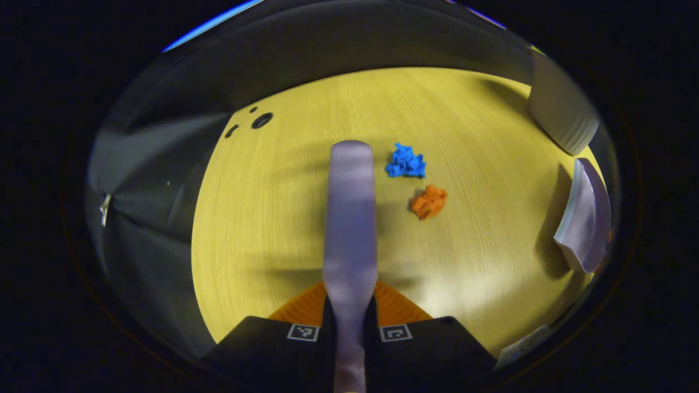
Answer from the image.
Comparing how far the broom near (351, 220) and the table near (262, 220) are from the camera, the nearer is the broom.
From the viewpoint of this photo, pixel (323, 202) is 201 millimetres away.
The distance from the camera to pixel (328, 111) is 279 millimetres.
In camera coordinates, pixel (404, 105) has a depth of 250 millimetres.
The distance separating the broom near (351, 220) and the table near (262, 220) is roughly 148 millimetres.
